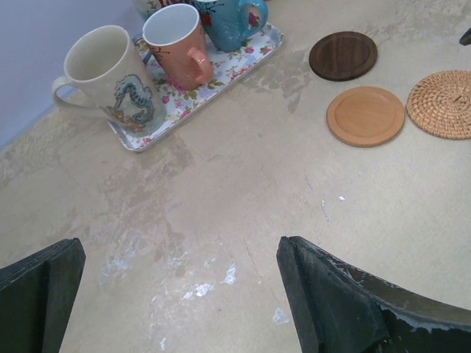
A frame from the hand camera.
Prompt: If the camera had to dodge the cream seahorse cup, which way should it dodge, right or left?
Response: right

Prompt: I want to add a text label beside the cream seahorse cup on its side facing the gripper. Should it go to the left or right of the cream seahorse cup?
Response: right

